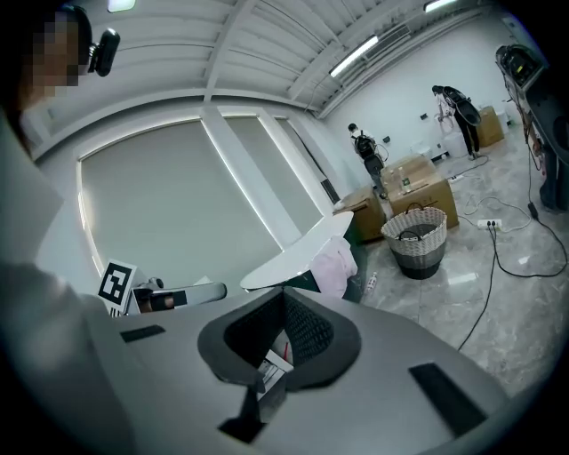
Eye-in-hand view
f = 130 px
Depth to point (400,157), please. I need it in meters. 2.46
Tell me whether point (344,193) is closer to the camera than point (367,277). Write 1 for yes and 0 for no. 0
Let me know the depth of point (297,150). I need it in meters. 1.91
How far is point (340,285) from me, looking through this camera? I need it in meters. 0.52
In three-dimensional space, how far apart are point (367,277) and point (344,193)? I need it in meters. 1.93
